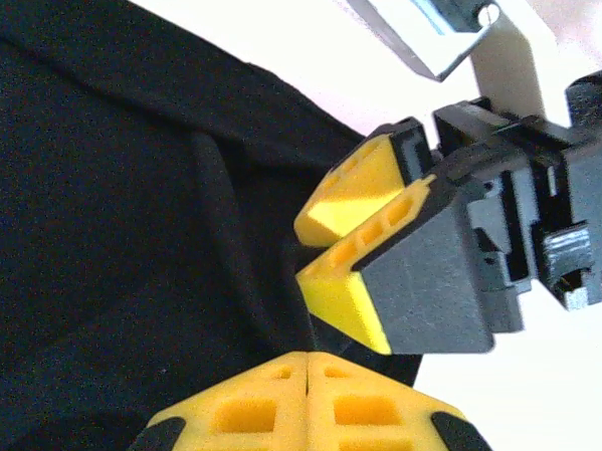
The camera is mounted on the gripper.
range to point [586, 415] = 31cm.
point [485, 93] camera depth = 16cm.
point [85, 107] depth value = 26cm.
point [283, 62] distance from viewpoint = 36cm.
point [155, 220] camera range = 25cm.
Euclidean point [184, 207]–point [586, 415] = 35cm.
